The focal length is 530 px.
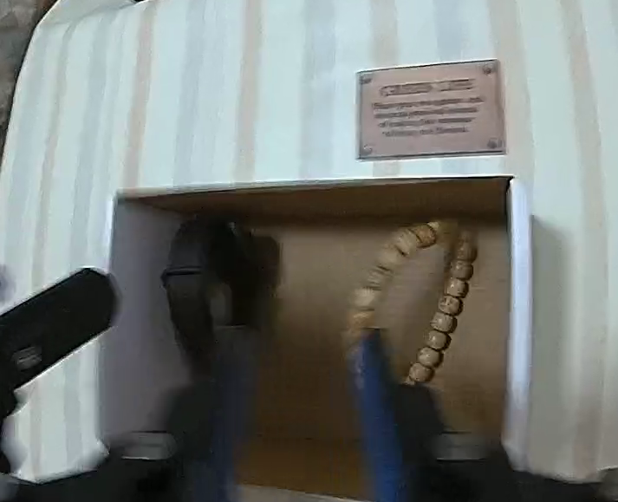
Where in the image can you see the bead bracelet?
(426, 303)

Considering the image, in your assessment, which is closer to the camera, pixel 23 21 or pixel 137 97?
pixel 137 97

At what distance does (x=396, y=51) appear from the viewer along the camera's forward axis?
10.38 inches

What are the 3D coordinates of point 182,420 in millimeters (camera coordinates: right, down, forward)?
(-22, 30, 88)

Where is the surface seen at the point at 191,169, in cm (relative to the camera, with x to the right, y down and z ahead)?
(-6.9, -4.7, 30.6)

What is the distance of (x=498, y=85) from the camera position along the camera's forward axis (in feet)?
0.796

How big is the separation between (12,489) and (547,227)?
22.9cm

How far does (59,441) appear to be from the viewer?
331 millimetres

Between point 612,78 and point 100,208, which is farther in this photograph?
point 100,208

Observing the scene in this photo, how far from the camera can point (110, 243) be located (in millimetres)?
232

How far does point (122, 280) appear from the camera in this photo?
23.9cm

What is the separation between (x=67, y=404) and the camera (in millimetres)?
330

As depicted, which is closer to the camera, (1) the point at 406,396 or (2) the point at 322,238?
(1) the point at 406,396

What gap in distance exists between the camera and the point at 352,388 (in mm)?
258

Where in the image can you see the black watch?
(201, 286)

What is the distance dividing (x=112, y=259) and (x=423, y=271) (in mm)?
144

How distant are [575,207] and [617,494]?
0.186 meters

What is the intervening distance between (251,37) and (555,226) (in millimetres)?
200

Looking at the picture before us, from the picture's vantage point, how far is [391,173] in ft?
0.855
